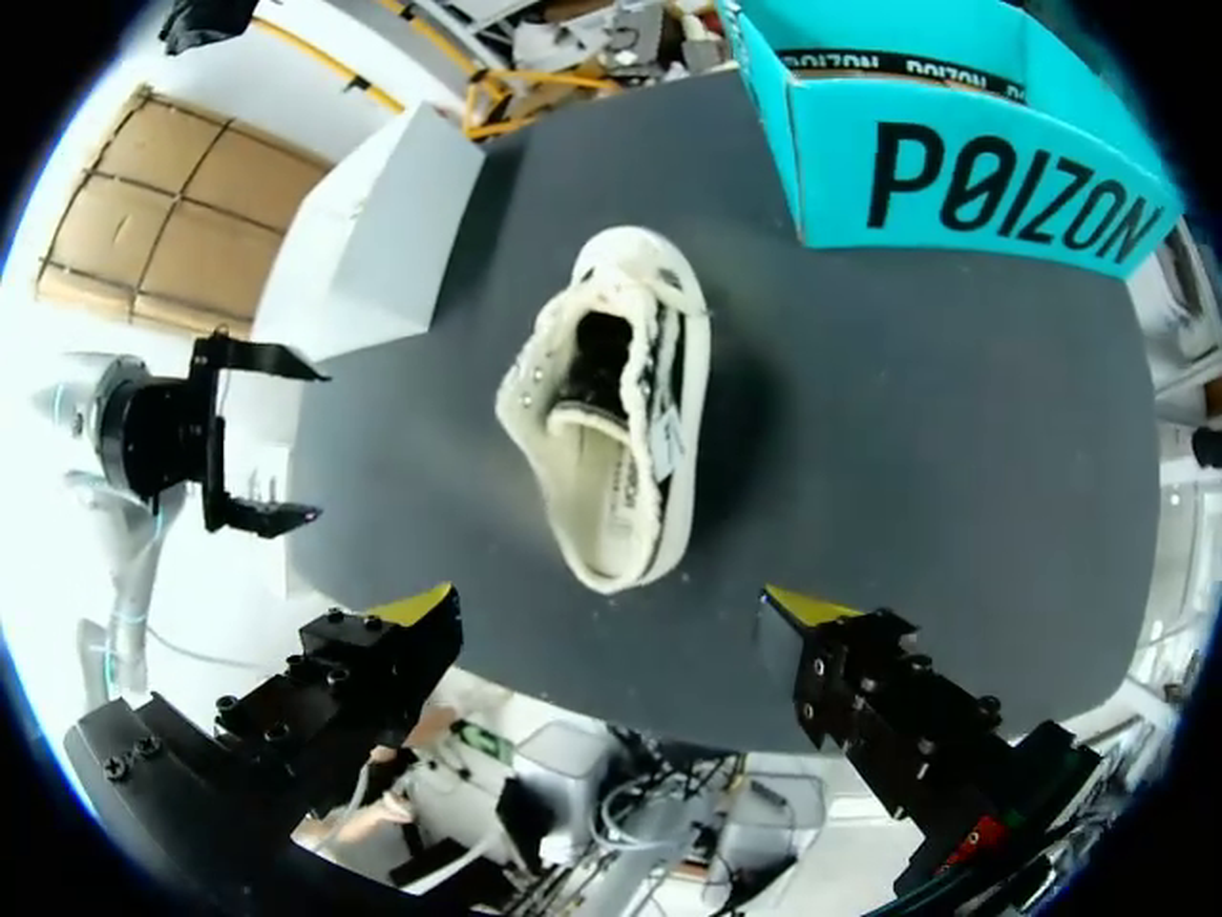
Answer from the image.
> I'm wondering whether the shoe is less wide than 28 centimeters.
yes
